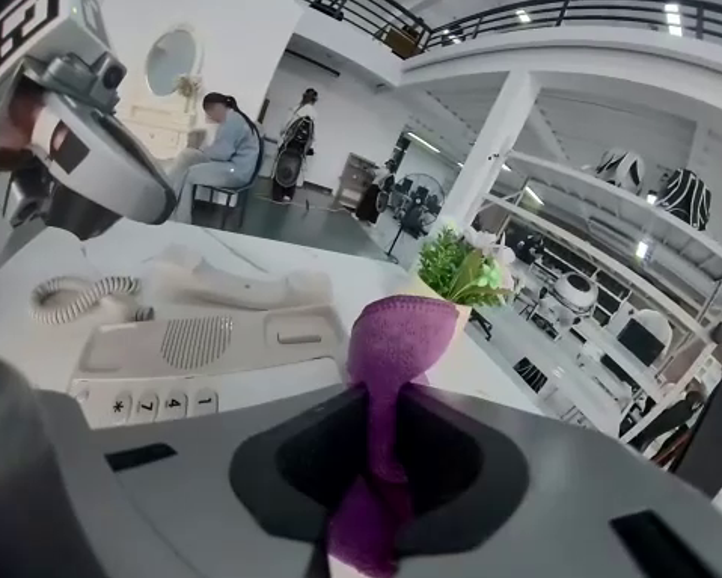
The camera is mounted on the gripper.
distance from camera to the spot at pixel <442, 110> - 3.3 m.
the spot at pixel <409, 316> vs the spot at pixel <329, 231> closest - The spot at pixel <409, 316>.
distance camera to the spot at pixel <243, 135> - 1.3 m.
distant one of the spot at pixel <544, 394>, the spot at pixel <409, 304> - The spot at pixel <544, 394>.
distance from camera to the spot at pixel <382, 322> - 0.1 m.
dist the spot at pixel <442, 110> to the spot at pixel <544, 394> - 4.6 m.
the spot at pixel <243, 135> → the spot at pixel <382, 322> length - 1.9 m.
